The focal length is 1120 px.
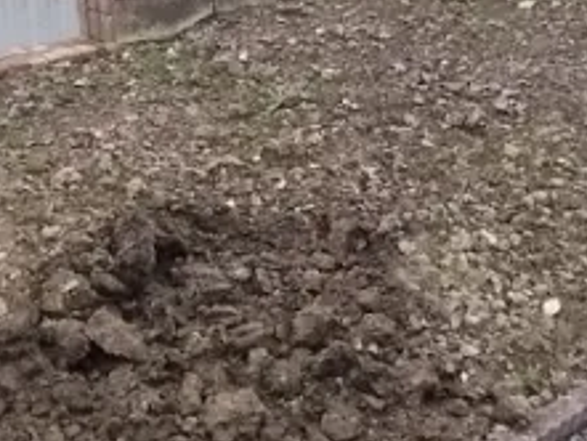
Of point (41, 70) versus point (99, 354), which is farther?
point (41, 70)

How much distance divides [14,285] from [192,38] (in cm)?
206

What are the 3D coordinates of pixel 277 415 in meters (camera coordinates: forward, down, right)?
(2.96, 0.51, -0.04)

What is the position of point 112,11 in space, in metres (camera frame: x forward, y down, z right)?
(4.88, -0.90, -0.77)

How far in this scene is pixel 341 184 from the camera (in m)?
3.80

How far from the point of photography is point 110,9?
192 inches

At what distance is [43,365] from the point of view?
2.98m

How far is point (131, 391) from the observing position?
295cm

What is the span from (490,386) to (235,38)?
2.35 meters

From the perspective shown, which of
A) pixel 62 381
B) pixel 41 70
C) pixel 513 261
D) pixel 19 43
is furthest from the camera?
pixel 19 43

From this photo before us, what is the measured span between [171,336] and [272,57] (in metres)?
1.90

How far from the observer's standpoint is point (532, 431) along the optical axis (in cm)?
301

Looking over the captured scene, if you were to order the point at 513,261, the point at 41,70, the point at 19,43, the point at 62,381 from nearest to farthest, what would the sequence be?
the point at 62,381
the point at 513,261
the point at 41,70
the point at 19,43

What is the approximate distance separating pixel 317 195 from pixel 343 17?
5.42 ft

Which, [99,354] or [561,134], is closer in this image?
[99,354]

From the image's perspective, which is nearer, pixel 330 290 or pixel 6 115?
pixel 330 290

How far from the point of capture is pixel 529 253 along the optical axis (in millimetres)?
3671

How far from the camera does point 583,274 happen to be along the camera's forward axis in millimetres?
3640

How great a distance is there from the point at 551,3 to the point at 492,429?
9.35 feet

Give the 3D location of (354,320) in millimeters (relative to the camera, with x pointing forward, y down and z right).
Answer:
(3241, 286, 180)

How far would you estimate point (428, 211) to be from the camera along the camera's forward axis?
3.73 m

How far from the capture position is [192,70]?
4.62 m

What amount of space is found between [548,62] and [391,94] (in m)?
0.80
